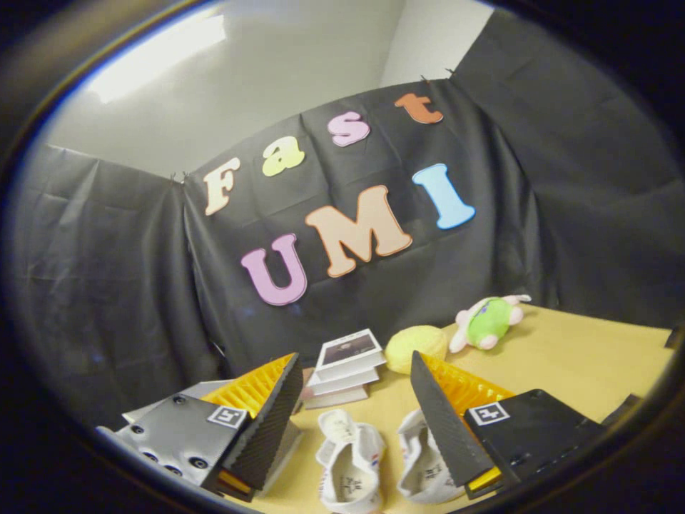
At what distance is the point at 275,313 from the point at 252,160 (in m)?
0.946

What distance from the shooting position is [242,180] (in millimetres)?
1152

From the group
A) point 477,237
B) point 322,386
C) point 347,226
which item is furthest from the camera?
point 347,226

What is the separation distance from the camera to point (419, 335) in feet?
1.654

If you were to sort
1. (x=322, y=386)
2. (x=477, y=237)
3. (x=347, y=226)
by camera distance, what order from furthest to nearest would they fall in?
(x=347, y=226) → (x=477, y=237) → (x=322, y=386)

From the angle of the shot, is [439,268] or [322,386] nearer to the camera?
[322,386]

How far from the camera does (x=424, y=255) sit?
2.889ft

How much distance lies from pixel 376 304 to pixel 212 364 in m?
0.903

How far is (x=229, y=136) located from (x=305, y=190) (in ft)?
2.726

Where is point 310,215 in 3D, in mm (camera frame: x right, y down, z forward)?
(-145, -212, 1016)

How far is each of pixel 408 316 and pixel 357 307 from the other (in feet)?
0.701

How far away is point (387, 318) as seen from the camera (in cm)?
91.9

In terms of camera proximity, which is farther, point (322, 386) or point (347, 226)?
point (347, 226)

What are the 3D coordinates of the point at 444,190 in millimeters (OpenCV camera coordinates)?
(409, -313, 852)

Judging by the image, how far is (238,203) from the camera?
3.737 feet

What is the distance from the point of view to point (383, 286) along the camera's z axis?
0.921m

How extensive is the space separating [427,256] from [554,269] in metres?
0.578

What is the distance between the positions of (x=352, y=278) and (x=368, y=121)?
34.35 inches

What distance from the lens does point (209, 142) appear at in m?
1.235

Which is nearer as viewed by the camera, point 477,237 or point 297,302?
point 477,237

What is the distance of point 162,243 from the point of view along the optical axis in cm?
103.3

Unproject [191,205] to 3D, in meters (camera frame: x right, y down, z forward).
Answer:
(-0.941, -0.368, 1.203)

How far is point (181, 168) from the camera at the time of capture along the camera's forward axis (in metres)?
1.306
